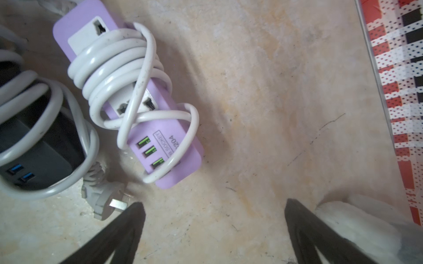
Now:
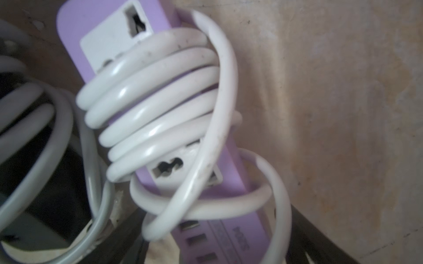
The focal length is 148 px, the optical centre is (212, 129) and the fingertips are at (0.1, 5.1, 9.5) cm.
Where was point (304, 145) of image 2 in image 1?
[226, 93]
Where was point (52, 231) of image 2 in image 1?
[60, 155]
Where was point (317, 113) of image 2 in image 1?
[228, 71]
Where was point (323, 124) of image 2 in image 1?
[234, 78]
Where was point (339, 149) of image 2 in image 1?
[249, 92]
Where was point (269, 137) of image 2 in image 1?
[202, 92]
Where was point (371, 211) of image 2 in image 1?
[283, 130]
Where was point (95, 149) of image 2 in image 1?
[80, 111]
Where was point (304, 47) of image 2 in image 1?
[208, 32]
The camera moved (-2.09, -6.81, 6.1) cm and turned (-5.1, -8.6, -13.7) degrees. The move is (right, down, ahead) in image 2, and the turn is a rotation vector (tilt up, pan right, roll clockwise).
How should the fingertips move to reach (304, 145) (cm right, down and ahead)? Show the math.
In image 1: (226, 93)
Lens distortion: small
Corrected for the turn = (226, 93) rotated by (5.1, 8.6, 13.7) degrees = (260, 85)
Parallax in y = 85 - 145 = -60 px
Pixels from centre = 85 - 129 = -44 px
Depth = (focal length * move down - pixels from centre * move ahead) / parallax = (148 * (-6.81) - (-44) * 6.1) / (-60) = (-1007.88 - (-268.4)) / (-60) = -739.48 / (-60) = 12.3 cm
Right of the camera ~ 7.5 cm
Down from the camera ~ 1.2 cm
From the fingertips = (right, down, depth) - fingertips = (7.5, 1.2, 12.3) - (0.1, 5.1, 9.5) = (7.4, -3.9, 2.8) cm
Between the fingers? no
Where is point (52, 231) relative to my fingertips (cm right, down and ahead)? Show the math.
In image 1: (60, 155)
Lens distortion: small
Corrected for the turn = (60, 155) rotated by (5.1, 8.6, 13.7) degrees = (100, 110)
Parallax in y = 110 - 231 = -121 px
Pixels from centre = 110 - 129 = -19 px
Depth = (focal length * move down - pixels from centre * move ahead) / parallax = (148 * (-6.81) - (-19) * 6.1) / (-121) = (-1007.88 - (-115.9)) / (-121) = -891.98 / (-121) = 7.4 cm
Right of the camera ~ -8.0 cm
Down from the camera ~ 4.7 cm
From the fingertips = (right, down, depth) - fingertips = (-8.0, 4.7, 7.4) - (0.1, 5.1, 9.5) = (-8.1, -0.4, -2.1) cm
Between the fingers? no
